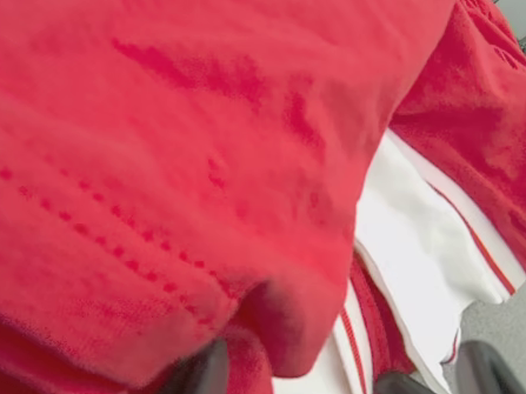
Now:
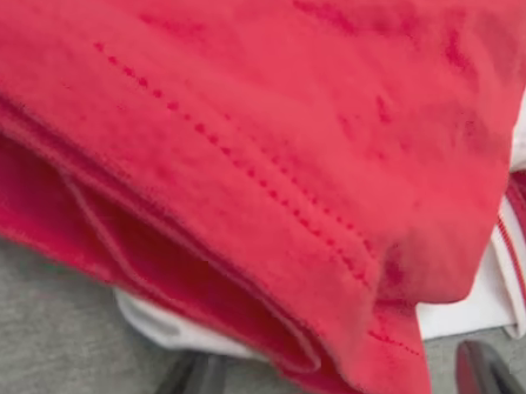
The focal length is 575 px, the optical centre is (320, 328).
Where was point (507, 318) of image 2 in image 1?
out of view
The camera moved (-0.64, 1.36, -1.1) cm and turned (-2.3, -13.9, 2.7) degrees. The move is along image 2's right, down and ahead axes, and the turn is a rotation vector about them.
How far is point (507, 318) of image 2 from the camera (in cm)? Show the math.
In image 1: out of view, so can't triangulate
Estimated depth ≈ 16.4 cm
